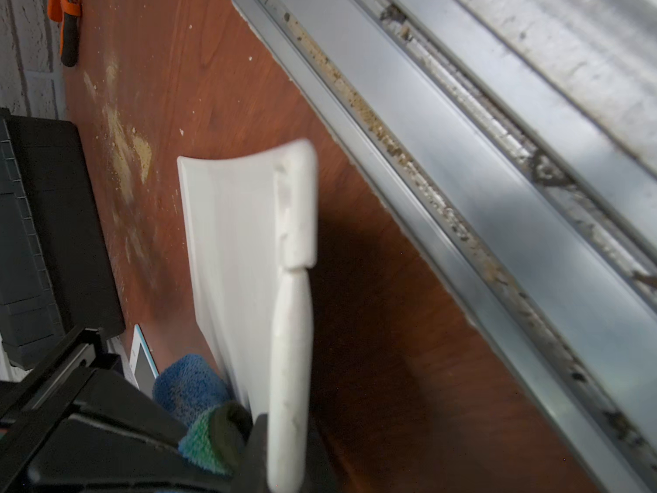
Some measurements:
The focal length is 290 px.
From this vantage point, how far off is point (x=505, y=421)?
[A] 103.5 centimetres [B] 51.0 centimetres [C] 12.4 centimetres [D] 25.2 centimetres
C

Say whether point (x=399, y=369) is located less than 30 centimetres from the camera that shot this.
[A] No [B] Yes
B

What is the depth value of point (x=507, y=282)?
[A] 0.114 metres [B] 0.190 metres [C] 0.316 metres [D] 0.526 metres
A

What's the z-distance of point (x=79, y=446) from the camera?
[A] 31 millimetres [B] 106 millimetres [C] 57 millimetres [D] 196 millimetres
B

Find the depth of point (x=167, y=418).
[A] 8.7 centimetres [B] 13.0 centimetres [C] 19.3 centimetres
B

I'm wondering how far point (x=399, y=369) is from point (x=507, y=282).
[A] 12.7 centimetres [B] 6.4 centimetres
B

